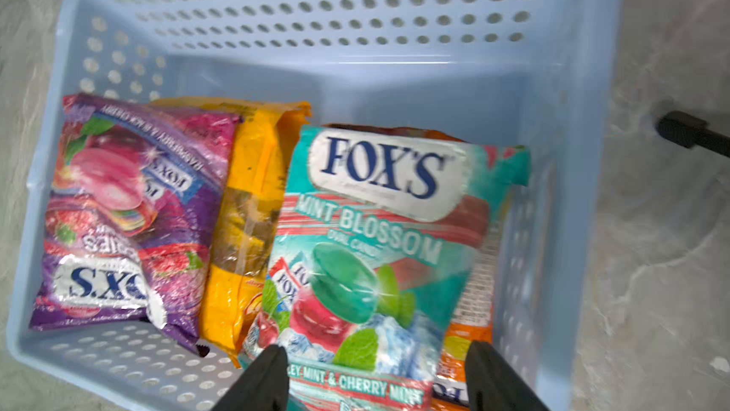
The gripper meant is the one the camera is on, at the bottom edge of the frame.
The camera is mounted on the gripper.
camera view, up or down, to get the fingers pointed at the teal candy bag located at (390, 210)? up
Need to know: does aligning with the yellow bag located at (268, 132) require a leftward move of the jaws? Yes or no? yes
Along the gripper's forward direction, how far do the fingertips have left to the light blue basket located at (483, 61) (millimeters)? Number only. 168
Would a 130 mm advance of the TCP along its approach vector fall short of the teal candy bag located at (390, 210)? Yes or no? no
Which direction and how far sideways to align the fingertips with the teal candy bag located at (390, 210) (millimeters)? right by 6
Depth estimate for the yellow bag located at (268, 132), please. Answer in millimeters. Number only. 191
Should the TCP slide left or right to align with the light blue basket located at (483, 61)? right
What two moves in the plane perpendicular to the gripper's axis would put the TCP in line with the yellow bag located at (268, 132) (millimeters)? left by 71; up by 59
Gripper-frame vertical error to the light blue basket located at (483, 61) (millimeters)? up by 99
